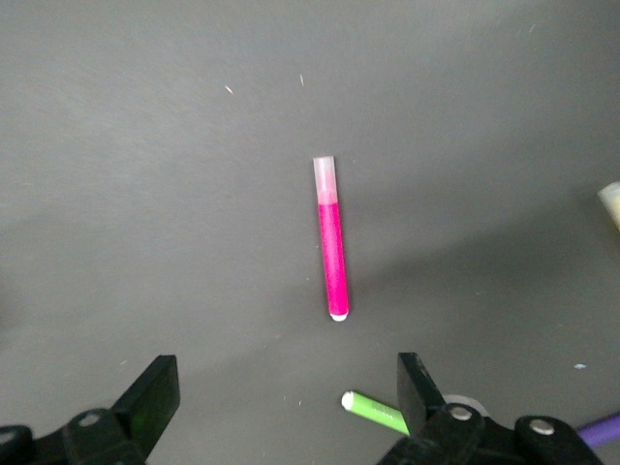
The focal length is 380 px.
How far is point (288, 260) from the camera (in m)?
0.307
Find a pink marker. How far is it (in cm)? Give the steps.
Location: (324, 164)
Edge pixels: (323, 157), (339, 320)
Apparent size = sqrt((339 - 323)^2 + (320 - 157)^2) = 164 px
Real size ≈ 13.2 cm
Depth = focal length * real size / apparent size = 380 * 13.2 / 164 = 30.6 cm
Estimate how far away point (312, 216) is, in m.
0.301
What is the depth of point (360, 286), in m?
0.313
